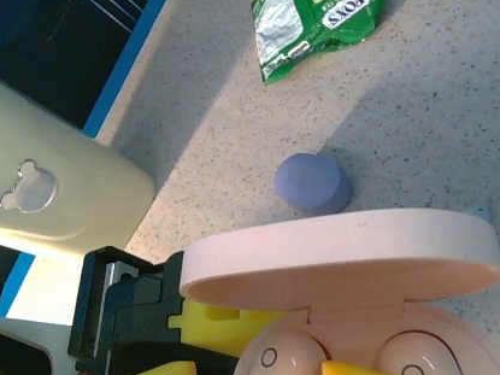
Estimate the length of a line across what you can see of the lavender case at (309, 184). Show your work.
Actual size ≈ 5.9 cm
Edges: (274, 184), (352, 184)
Size in the image = 352 - 274 = 78 px
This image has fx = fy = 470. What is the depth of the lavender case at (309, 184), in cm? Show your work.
Distance from the camera = focal length × actual size / size in the image = 470 × 5.9 / 78 = 35.6 cm
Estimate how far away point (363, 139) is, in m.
0.36
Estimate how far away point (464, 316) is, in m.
0.27
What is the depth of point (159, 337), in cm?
12.4
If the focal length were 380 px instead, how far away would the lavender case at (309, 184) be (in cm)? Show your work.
Distance from the camera = focal length × actual size / size in the image = 380 × 5.9 / 78 = 28.7 cm
